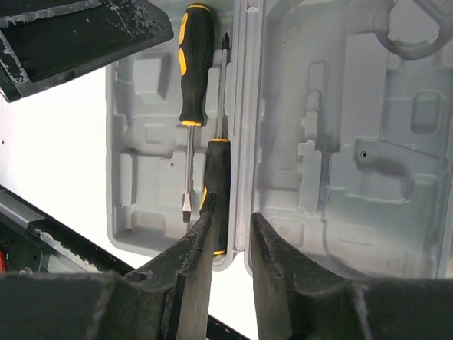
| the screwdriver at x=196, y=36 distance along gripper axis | 132 millimeters. |
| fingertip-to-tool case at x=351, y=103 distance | 104 millimeters. |
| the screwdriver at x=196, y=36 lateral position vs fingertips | Left: 25 millimeters. |
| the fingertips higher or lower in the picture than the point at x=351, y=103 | Lower. |
